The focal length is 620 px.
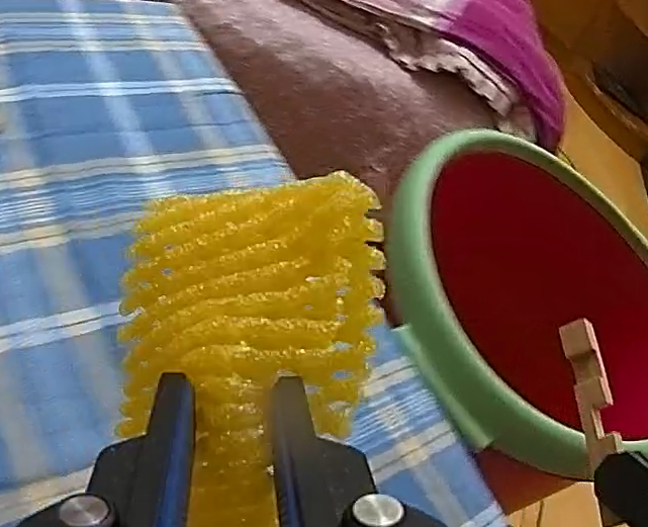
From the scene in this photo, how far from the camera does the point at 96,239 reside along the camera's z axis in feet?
0.877

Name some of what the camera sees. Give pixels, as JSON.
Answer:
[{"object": "yellow foam net sleeve", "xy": [251, 311]}]

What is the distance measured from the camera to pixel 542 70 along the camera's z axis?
0.747 meters

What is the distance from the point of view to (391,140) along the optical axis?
73.4cm

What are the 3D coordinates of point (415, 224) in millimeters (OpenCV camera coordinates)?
(50, -21, 334)

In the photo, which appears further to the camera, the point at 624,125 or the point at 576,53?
the point at 576,53

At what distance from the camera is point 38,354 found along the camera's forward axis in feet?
0.718

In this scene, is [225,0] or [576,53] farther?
[576,53]

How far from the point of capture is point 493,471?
320 millimetres

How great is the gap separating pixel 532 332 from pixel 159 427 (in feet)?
1.519

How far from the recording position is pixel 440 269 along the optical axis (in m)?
0.492

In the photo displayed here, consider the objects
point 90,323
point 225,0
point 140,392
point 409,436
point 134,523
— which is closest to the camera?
point 134,523

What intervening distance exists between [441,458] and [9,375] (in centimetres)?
18.8

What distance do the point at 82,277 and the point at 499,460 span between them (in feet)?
0.744

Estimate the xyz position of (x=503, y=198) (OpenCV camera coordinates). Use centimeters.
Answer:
(13.6, -4.7, 45.3)

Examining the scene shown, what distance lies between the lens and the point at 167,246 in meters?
0.143

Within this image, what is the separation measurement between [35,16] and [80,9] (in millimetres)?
37

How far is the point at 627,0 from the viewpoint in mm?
2251
